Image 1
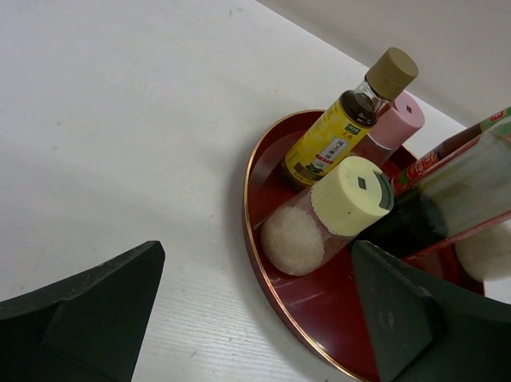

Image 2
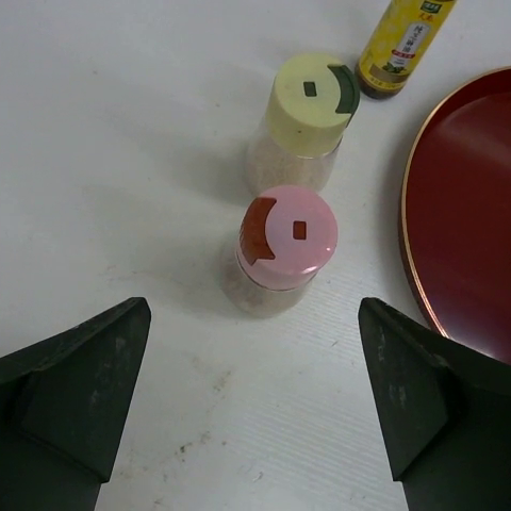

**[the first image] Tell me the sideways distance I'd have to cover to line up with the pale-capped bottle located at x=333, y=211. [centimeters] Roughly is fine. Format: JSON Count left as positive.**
{"left_cm": -5}

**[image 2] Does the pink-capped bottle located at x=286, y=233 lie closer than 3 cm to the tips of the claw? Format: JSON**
{"result": false}

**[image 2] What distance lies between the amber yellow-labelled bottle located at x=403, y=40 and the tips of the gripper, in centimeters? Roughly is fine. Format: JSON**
{"result_cm": 24}

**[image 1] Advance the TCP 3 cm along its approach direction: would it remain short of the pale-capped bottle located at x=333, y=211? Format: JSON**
{"result": true}

